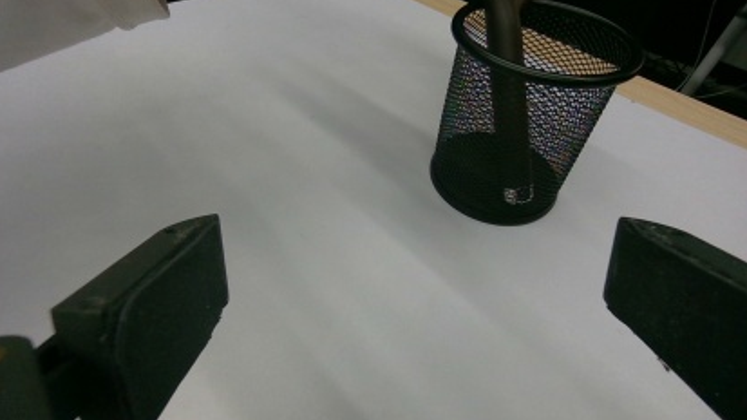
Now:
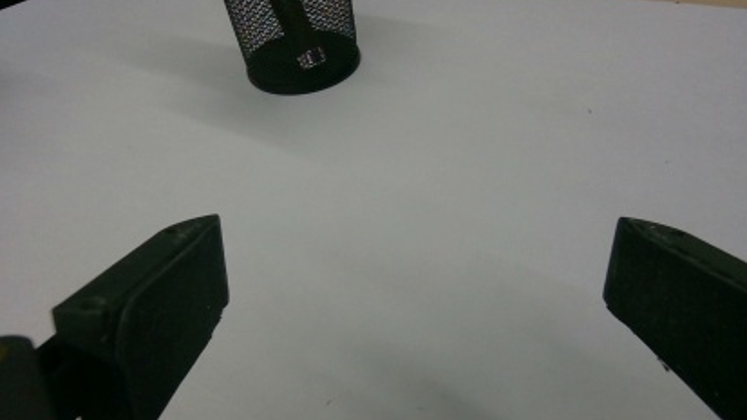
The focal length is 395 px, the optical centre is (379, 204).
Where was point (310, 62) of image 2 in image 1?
[515, 198]
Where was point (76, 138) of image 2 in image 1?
[248, 202]
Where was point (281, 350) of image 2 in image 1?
out of view
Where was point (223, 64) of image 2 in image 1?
[402, 146]
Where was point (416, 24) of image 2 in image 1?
[617, 158]
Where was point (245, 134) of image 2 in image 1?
[429, 263]
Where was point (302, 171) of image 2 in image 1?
[498, 347]
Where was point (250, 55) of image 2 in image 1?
[452, 167]
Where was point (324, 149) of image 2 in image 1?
[522, 320]
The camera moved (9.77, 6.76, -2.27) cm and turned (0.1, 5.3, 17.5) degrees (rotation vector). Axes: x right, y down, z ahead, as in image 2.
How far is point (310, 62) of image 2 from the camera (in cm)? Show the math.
Match in image 1: (515, 198)
Lens distortion: small
Without the rotation = (515, 198) rotated by (-0.1, -5.3, -17.5) degrees = (468, 165)
Parallax in x = 468 - 310 = 158 px
Pixels from centre = 468 - 379 = 89 px
Depth = (focal length * move right - pixels from centre * move ahead) / parallax = (395 * 9.77 - 89 * (-2.27)) / 158 = (3859.15 - (-202.03)) / 158 = 4061.18 / 158 = 25.7 cm
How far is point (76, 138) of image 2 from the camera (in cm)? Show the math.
Match in image 1: (248, 202)
Lens distortion: small
Without the rotation = (248, 202) rotated by (-0.1, -5.3, -17.5) degrees = (212, 249)
Parallax in x = 212 - 76 = 136 px
Pixels from centre = 212 - 379 = -167 px
Depth = (focal length * move right - pixels from centre * move ahead) / parallax = (395 * 9.77 - (-167) * (-2.27)) / 136 = (3859.15 - 379.09) / 136 = 3480.06 / 136 = 25.6 cm
